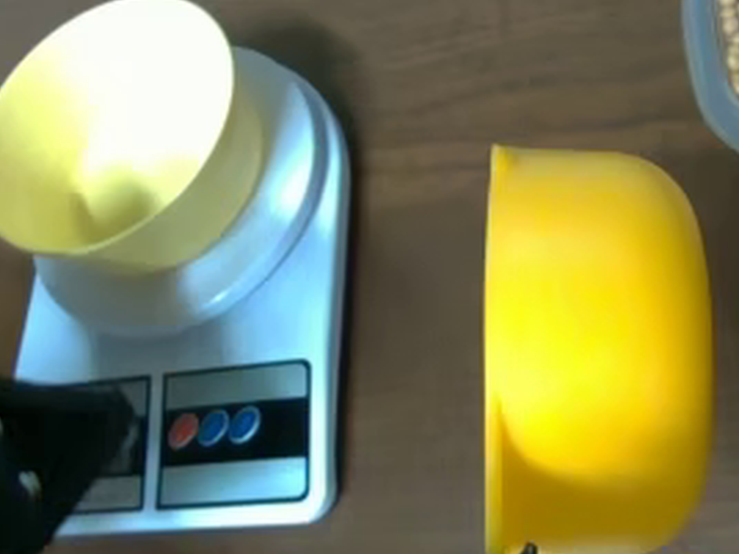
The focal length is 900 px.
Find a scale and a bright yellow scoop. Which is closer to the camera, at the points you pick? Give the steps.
Scale: at (213, 337), depth ~ 36.6 cm
Bright yellow scoop: at (599, 299), depth ~ 10.1 cm
Depths: 10.1 < 36.6
Closer to the camera: bright yellow scoop
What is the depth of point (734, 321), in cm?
33.0
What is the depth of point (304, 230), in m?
0.371
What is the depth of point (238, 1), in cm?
47.5
